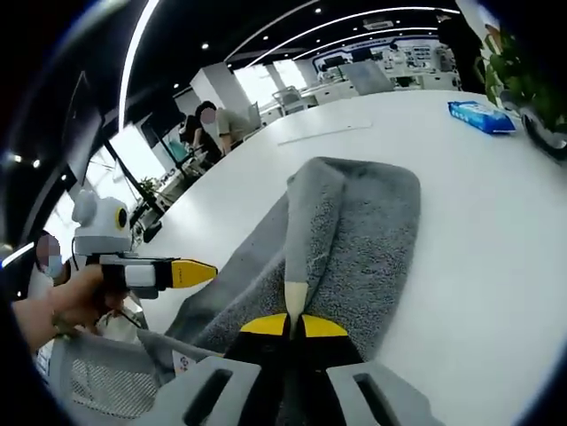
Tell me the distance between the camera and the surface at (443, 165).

18.0 centimeters

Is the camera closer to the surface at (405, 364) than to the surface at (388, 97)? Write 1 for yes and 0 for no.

1

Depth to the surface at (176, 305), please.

21.3 centimeters

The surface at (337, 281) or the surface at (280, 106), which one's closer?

the surface at (337, 281)

